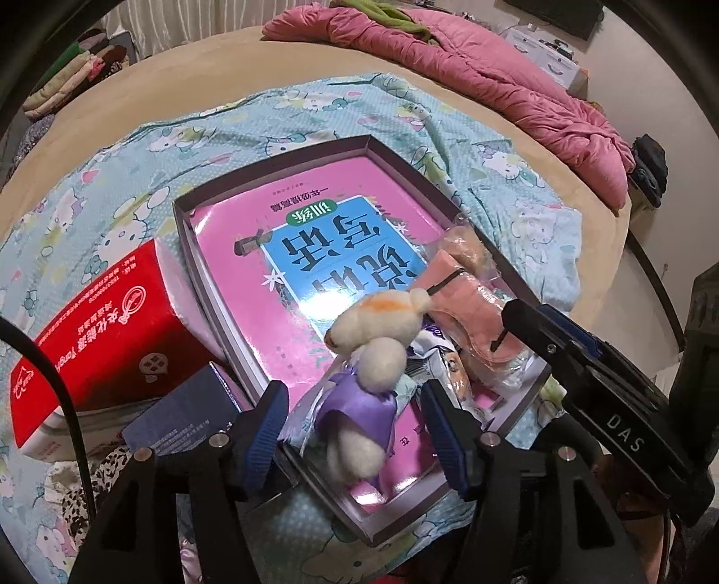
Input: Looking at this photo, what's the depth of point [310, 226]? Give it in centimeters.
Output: Approx. 23.4 centimeters.
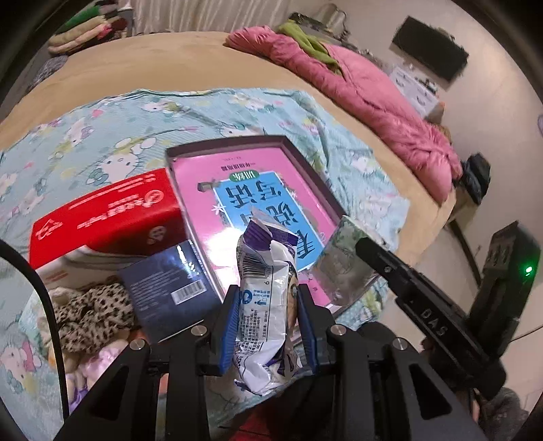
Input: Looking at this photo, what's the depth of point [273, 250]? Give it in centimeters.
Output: Approx. 11.7 centimeters.
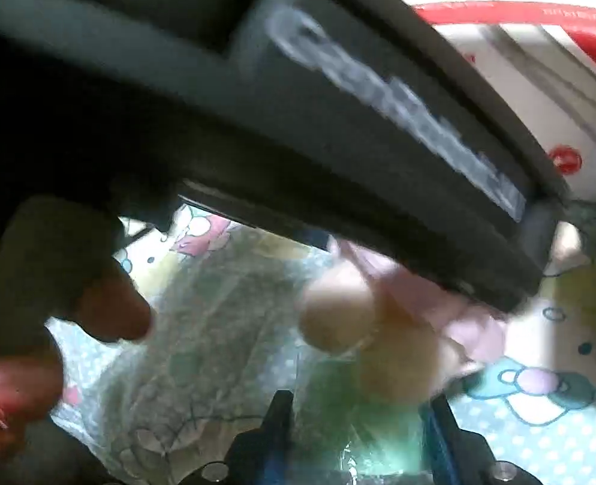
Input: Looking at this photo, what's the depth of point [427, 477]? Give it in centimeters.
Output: Approx. 10.0 centimeters.
